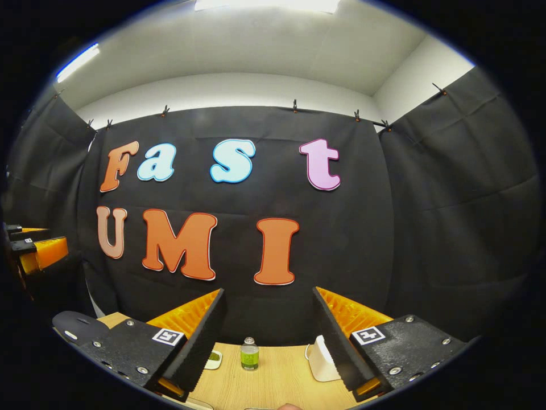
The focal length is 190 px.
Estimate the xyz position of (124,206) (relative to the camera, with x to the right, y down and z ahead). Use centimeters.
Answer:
(-73.0, 0.2, 67.6)

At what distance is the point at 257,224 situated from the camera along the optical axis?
0.700m

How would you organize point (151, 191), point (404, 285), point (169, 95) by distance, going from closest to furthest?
point (404, 285) < point (151, 191) < point (169, 95)

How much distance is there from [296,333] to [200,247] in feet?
1.905

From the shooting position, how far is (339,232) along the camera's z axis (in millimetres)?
709

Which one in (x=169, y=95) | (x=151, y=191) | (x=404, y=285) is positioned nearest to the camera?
(x=404, y=285)

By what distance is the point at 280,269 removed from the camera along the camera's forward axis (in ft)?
2.156

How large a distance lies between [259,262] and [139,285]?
59.9 cm

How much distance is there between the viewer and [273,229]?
2.281 feet

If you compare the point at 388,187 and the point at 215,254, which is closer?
the point at 215,254

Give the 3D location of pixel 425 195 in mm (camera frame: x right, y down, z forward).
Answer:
(707, -58, 625)

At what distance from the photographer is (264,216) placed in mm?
712

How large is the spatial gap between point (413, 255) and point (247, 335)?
813 millimetres

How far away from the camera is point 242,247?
67.5cm

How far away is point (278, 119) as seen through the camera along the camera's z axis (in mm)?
856

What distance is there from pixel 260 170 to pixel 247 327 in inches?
30.00

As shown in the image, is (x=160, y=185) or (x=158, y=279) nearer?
(x=158, y=279)

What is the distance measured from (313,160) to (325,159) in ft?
0.217

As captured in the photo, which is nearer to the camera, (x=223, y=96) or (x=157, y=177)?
(x=157, y=177)

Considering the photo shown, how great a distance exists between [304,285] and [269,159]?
61.2 centimetres

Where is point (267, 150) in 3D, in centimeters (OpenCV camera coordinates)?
(-2.6, -27.9, 79.1)

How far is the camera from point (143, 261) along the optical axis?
0.615m

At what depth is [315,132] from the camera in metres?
0.866
